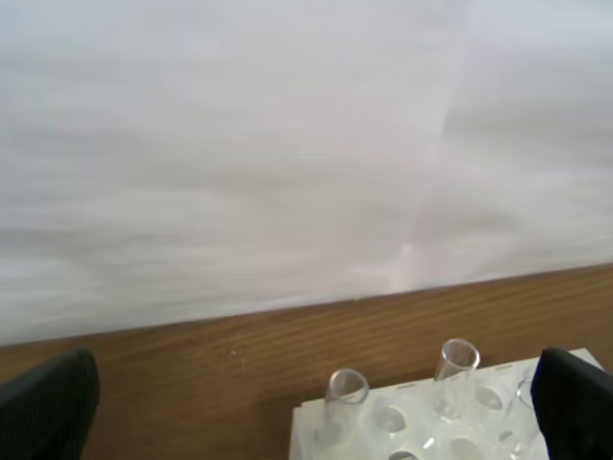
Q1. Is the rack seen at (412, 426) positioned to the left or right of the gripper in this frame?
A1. Right.

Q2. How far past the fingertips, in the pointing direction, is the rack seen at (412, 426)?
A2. 7.5 cm.

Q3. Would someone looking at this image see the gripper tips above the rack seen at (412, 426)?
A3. Yes.

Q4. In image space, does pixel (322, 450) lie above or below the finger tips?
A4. Below.

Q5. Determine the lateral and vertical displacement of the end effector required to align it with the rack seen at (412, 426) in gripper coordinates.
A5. 4.2 cm right, then 10.9 cm down.

